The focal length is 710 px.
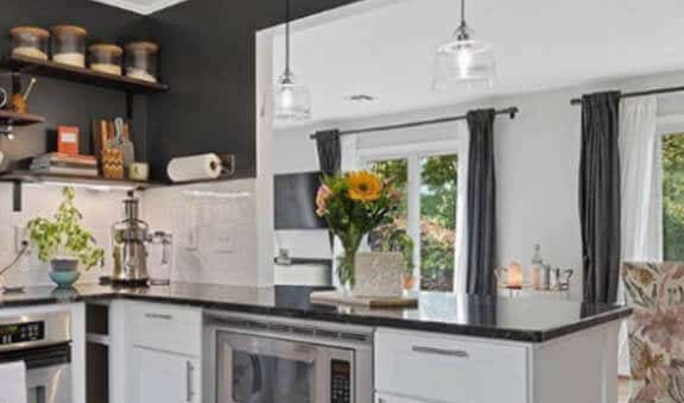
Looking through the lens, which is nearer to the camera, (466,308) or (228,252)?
(466,308)

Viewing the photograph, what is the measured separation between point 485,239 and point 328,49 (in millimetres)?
2817

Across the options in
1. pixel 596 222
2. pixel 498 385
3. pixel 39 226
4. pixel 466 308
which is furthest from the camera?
pixel 596 222

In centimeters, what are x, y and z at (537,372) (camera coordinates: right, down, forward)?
(51, 46, 201)

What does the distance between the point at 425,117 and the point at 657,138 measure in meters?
2.10

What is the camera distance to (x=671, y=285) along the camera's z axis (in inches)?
147

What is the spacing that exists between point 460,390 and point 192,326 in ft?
3.85

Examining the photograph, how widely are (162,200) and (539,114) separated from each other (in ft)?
13.5

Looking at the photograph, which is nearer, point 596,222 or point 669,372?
point 669,372

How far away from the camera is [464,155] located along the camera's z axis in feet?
24.1

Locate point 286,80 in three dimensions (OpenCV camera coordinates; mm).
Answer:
(-271, -572, 3399)

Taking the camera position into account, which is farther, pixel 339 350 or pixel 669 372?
pixel 669 372

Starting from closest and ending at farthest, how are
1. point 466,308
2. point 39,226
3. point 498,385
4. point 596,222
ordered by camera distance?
point 498,385 < point 466,308 < point 39,226 < point 596,222

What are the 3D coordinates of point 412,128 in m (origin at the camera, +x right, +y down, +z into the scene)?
(0.70, -0.75, 7.74)

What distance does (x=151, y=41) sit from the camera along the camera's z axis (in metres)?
4.10

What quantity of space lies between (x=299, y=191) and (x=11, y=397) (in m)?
6.02

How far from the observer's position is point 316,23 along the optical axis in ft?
11.4

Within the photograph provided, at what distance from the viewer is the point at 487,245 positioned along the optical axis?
23.2 feet

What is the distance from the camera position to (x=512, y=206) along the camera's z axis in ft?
23.3

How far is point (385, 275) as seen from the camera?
275 centimetres

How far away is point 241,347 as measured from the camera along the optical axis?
2.68m

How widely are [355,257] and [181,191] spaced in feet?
4.75

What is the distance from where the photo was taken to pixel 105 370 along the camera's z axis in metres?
3.45
